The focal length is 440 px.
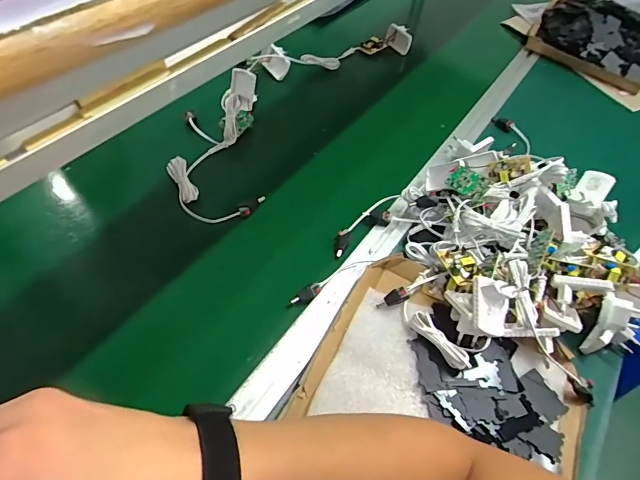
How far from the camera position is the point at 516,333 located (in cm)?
49.4

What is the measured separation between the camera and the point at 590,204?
1.949 ft

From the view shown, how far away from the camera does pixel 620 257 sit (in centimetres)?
57.0

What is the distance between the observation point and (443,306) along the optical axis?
52.2 cm

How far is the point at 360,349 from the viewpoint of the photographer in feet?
1.564

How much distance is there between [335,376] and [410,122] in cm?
53.8

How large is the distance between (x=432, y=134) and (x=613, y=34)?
0.686m

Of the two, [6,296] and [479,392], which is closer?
[479,392]

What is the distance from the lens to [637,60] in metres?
1.141

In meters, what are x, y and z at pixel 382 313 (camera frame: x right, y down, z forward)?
(0.073, 0.086, 0.507)

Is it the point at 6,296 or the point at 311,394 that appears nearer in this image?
the point at 311,394

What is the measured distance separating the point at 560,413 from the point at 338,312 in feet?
0.866

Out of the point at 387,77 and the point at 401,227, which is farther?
the point at 387,77

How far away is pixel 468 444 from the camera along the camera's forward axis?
0.363 metres

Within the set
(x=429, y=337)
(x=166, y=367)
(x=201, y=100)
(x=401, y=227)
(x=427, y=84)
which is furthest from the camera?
(x=427, y=84)

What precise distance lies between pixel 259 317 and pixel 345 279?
12.0cm

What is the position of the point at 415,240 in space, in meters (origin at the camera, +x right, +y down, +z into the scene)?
(0.125, 0.001, 0.575)

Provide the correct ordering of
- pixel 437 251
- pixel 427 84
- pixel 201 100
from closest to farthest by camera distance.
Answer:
pixel 437 251, pixel 201 100, pixel 427 84

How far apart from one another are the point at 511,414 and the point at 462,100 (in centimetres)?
61.6

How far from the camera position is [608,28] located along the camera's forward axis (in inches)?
41.59

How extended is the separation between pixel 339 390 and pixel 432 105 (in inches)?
23.86

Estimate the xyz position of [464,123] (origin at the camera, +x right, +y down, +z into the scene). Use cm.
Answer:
(24.9, -20.0, 75.5)

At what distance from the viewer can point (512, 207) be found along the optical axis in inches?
22.91
